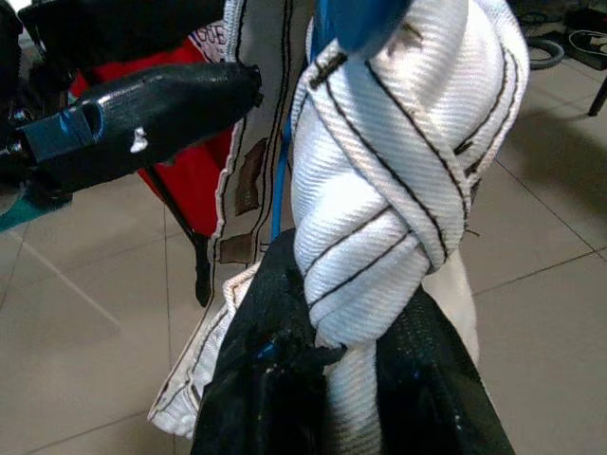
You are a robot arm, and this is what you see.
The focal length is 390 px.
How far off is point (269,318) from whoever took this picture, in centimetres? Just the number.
6.1
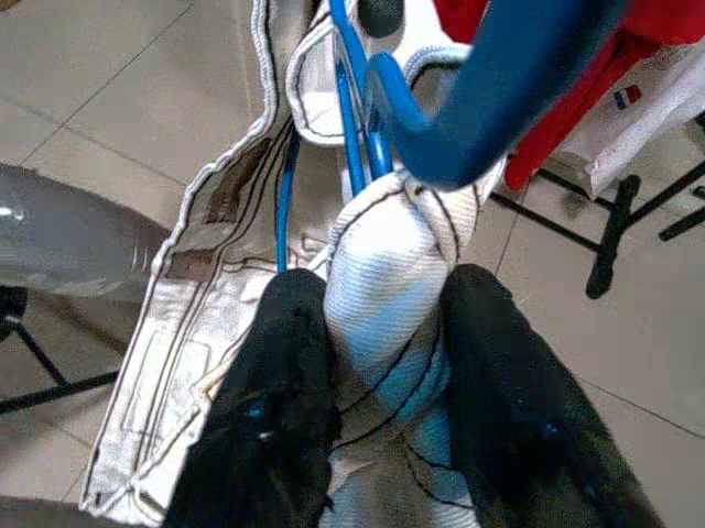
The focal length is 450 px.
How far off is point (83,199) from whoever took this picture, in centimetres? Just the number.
38.7
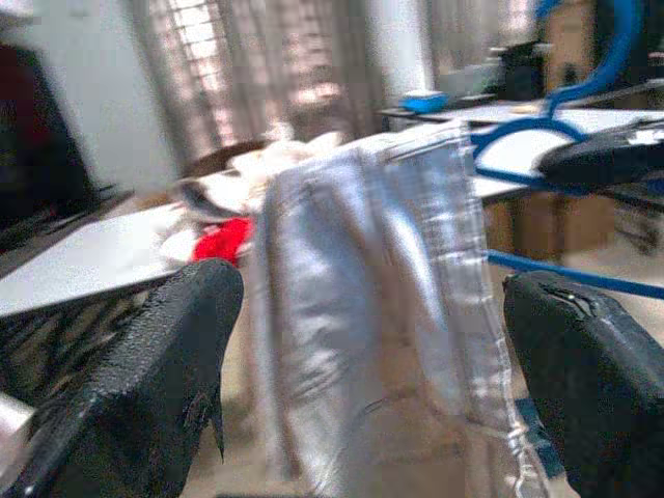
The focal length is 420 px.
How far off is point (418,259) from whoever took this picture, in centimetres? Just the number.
28.4
